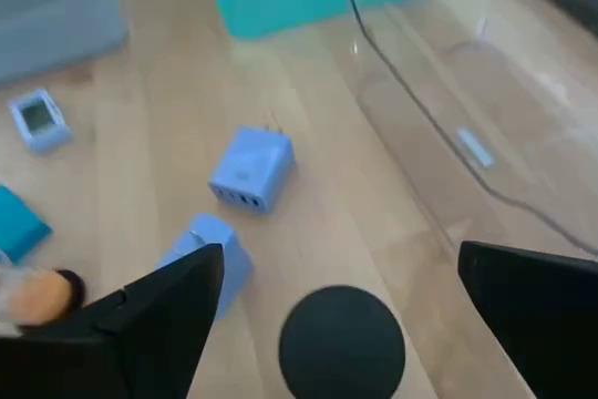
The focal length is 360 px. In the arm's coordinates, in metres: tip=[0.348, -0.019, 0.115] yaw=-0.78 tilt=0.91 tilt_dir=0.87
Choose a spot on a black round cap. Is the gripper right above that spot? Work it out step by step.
Black round cap: pixel (341, 341)
Spot straight below the gripper: (348, 292)
Error right in the picture ≈ -0.003 m
Error up in the picture ≈ -0.018 m
Picture right, in the arm's axes = (cos(yaw), sin(yaw)) = (cos(-0.78), sin(-0.78)) = (0.711, -0.703)
Picture up, in the arm's axes = (-sin(yaw), cos(yaw)) = (0.703, 0.711)
Move = error right × picture right + error up × picture up = -0.003 × (0.711, -0.703) + (-0.018) × (0.703, 0.711) = (-0.015, -0.011) m
Target = tip + move = (0.348, -0.019) + (-0.015, -0.011) = (0.333, -0.030) m
Distance to move = √((-0.015)² + (-0.011)²) = 0.019 m
Lined up (within 0.02 m)? 0.019 < 0.02, so yes
